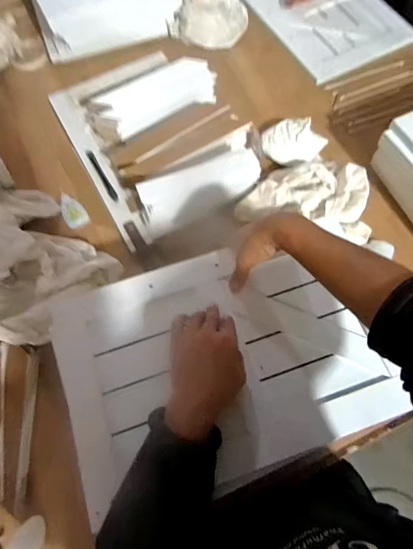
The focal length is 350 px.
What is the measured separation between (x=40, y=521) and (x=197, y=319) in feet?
1.18

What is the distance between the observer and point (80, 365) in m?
0.43

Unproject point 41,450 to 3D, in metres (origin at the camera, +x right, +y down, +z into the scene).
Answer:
(-0.247, 0.263, 0.511)

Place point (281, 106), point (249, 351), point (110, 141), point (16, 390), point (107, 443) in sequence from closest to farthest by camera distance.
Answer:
point (107, 443) < point (249, 351) < point (16, 390) < point (110, 141) < point (281, 106)

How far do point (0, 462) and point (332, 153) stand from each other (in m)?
0.76

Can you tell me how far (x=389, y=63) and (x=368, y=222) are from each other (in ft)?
1.27

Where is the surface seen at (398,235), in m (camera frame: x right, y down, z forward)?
(0.349, -0.071, 0.632)

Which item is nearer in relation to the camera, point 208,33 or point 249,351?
point 249,351

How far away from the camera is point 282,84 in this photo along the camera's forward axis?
2.528ft

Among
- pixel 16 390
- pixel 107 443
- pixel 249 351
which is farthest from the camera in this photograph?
pixel 16 390

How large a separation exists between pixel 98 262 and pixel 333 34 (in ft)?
2.44

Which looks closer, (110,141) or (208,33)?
(110,141)

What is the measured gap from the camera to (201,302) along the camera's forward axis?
472 mm

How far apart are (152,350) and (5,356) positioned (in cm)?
24.4

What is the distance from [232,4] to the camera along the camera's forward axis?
0.82m

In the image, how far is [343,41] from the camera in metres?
0.79

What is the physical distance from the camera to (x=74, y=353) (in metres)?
0.43

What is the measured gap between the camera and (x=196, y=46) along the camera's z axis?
31.26 inches

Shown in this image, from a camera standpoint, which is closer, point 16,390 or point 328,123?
point 16,390

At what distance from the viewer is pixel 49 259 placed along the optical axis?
0.58 m

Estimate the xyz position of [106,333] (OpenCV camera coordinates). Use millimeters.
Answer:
(-130, 77, 447)

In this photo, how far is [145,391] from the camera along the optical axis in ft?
1.39

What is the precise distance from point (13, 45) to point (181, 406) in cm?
90.5
